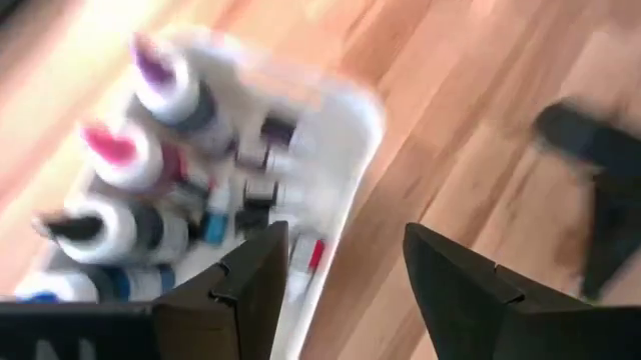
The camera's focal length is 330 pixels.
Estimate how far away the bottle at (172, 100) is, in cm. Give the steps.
True size ≈ 2.9 cm
Opposite edges: (154, 116), (200, 79)
Size in pixels = sqrt((200 - 154)^2 + (116 - 79)^2) = 59 px
Depth = focal length * true size / size in pixels = 330 * 2.9 / 59 = 16.2 cm
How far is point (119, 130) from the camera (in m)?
0.149
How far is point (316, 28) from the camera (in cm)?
27.1
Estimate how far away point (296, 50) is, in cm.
26.7
